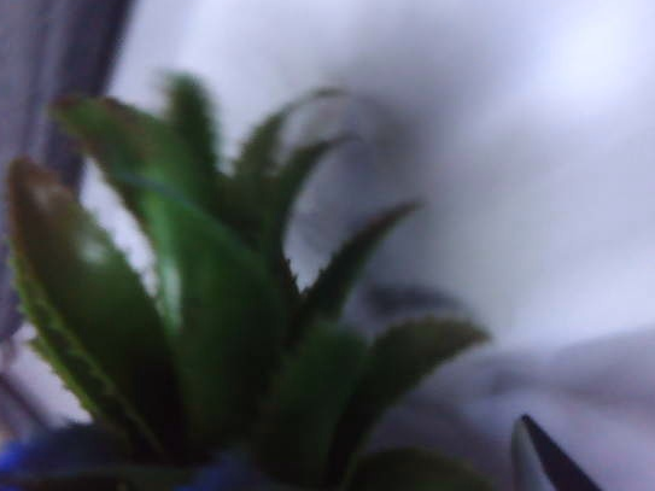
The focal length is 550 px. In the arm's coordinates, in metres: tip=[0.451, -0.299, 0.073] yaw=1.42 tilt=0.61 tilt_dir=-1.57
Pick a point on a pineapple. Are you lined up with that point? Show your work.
Pineapple: pixel (224, 381)
Spot straight below the gripper: (422, 300)
Error right in the picture ≈ -0.006 m
Error up in the picture ≈ 0.018 m (as if seen from straight overhead; perspective puts the point's pixel below the landing spot)
Picture right, in the arm's axes = (cos(yaw), sin(yaw)) = (cos(1.42), sin(1.42)) = (0.150, 0.989)
Picture up, in the arm's axes = (-sin(yaw), cos(yaw)) = (-0.989, 0.150)
Move = error right × picture right + error up × picture up = -0.006 × (0.150, 0.989) + 0.018 × (-0.989, 0.150) = (-0.019, -0.003) m
Target = tip + move = (0.451, -0.299) + (-0.019, -0.003) = (0.432, -0.302) m
Distance to move = √((-0.019)² + (-0.003)²) = 0.019 m
Lined up (within 0.02 m)? 0.019 < 0.02, so yes
